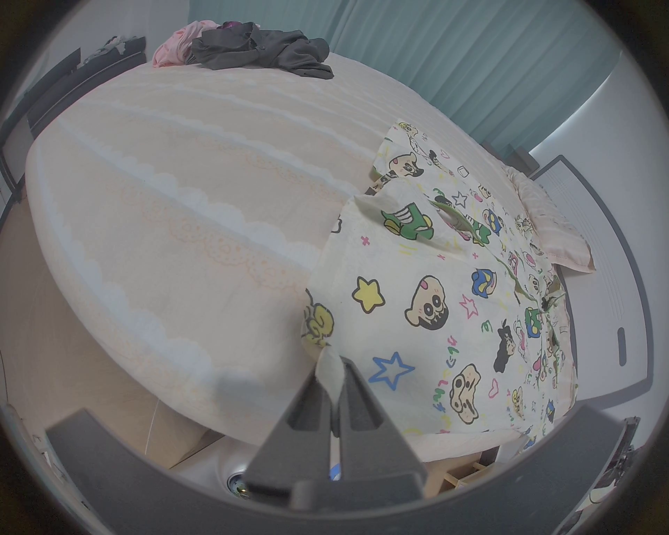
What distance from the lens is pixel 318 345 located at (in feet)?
0.282

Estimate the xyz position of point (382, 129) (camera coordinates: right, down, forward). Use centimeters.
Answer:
(7.6, -21.6, 23.3)

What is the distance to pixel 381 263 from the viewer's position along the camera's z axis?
0.122 m

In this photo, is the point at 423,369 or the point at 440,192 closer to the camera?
the point at 423,369

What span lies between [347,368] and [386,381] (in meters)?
0.030

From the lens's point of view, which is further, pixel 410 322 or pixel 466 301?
pixel 466 301

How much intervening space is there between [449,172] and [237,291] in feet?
1.158

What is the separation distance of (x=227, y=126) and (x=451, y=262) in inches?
9.94

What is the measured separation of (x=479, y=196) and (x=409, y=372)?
14.03 inches

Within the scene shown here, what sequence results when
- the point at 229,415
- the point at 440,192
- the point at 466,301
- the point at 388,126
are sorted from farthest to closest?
the point at 388,126 → the point at 440,192 → the point at 466,301 → the point at 229,415

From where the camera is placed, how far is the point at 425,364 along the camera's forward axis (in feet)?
0.332

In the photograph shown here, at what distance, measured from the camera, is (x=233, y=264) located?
90 millimetres

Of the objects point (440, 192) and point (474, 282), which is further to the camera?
point (440, 192)

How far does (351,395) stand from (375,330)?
0.145ft

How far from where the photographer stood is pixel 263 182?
0.118 m

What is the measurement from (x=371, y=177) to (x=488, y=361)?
8.40 inches

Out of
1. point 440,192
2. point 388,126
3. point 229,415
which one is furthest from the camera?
point 388,126

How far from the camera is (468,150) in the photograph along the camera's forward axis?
1.562ft

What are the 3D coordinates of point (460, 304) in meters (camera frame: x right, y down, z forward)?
(0.110, 0.032, 0.136)

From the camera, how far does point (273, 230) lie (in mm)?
106

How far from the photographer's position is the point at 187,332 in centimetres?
7.1

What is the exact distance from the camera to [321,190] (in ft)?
0.434

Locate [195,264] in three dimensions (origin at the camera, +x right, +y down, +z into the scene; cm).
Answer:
(-7.4, -0.2, 8.3)
